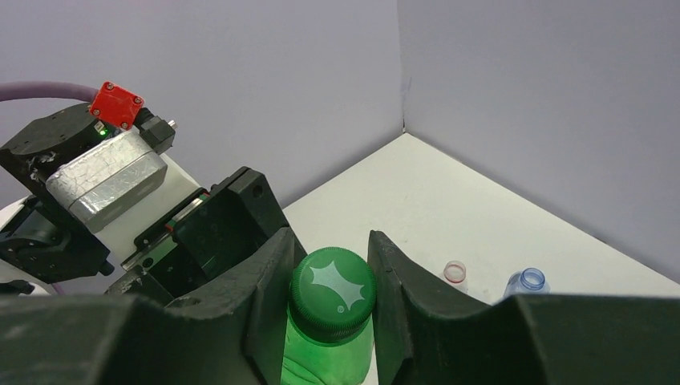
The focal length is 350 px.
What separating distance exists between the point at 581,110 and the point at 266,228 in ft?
2.056

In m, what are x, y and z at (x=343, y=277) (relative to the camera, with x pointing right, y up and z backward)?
(0.002, -0.028, -0.117)

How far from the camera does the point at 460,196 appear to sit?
33.10 inches

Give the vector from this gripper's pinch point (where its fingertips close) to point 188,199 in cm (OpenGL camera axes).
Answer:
(-8.5, 1.4, -5.5)

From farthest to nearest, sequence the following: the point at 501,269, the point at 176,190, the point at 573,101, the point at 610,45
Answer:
the point at 501,269 → the point at 573,101 → the point at 610,45 → the point at 176,190

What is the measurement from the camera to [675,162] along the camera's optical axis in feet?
1.725

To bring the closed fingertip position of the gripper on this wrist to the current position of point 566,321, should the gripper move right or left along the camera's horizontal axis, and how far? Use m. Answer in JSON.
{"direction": "right", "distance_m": 0.024}

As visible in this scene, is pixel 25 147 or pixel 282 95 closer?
pixel 25 147

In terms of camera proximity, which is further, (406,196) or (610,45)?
(406,196)

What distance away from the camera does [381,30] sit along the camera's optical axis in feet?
2.703

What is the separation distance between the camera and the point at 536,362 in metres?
0.031

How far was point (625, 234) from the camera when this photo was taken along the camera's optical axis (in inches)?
25.67

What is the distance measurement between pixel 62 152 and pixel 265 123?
1.887ft

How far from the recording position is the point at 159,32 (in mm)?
559

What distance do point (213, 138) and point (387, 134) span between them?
0.515 metres

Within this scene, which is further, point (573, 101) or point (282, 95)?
point (282, 95)

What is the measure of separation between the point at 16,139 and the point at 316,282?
23.1 cm

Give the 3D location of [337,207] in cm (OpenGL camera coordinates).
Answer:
(0.1, -3.8, -87.6)

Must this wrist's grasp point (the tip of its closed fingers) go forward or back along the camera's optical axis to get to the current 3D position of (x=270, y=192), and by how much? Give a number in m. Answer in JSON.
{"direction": "forward", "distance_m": 0.073}

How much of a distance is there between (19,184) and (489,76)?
865 millimetres

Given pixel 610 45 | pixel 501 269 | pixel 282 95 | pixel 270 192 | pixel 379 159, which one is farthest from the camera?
pixel 379 159

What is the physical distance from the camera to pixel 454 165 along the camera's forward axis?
3.013 ft

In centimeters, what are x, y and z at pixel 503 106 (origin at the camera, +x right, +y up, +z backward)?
(34.8, 18.0, -72.4)

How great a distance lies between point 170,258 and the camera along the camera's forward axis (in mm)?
196

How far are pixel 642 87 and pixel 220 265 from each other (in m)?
0.635

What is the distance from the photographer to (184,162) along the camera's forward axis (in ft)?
2.280

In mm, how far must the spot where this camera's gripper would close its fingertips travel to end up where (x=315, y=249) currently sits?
657
